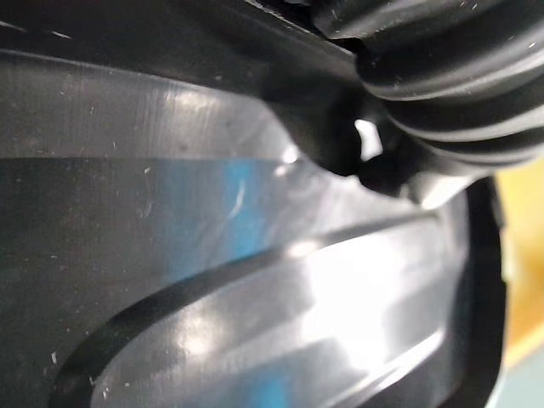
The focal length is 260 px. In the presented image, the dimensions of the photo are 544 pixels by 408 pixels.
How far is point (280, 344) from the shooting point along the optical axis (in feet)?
0.40

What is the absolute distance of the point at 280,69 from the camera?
0.09 m

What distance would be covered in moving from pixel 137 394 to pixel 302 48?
126 mm

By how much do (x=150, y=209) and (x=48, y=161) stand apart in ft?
0.11

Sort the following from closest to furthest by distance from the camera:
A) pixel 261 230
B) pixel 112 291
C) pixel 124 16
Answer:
pixel 124 16 < pixel 112 291 < pixel 261 230

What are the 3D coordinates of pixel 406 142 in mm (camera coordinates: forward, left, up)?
(103, -50, 27)

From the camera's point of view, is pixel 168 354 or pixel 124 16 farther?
pixel 168 354

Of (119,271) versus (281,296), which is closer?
(119,271)

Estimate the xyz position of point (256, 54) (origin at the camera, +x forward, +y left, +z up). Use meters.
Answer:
(0.082, 0.008, 0.049)

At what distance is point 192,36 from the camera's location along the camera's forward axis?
0.220 ft

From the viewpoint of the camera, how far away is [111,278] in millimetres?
86

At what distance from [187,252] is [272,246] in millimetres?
37

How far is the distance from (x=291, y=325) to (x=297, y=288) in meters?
0.02

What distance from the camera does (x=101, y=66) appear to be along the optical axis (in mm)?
78

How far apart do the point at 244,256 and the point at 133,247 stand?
0.139 ft

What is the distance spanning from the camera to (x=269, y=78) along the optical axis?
96 mm

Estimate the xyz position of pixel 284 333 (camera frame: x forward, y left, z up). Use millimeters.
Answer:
(124, -2, -59)

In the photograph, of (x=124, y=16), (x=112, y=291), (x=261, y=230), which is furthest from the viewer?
(x=261, y=230)

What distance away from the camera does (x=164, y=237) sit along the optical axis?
0.325ft

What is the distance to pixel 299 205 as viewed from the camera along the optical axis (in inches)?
4.89

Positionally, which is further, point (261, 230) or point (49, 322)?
point (261, 230)

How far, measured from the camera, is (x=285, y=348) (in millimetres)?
123
